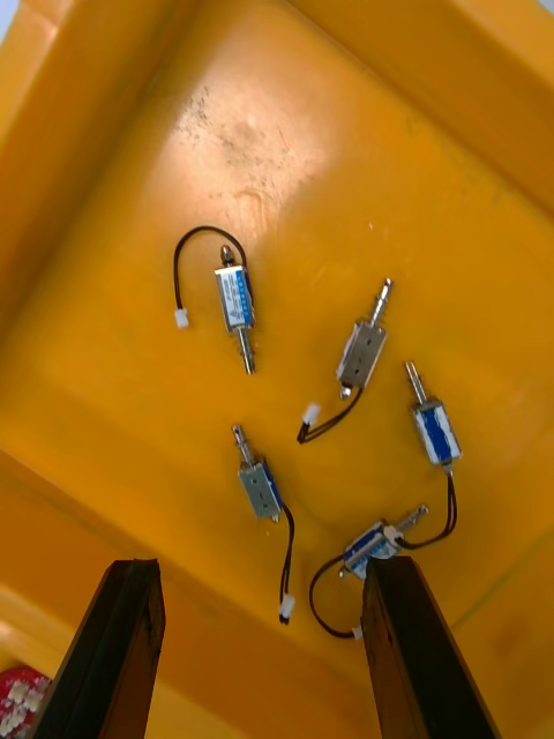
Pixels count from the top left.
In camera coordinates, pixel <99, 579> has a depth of twenty-three centimetres.
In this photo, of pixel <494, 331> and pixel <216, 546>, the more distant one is pixel <216, 546>.
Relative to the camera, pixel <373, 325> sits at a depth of twenty-two centimetres.
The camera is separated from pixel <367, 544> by twenty-five centimetres.
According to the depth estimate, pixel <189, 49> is twenty centimetres from the camera.
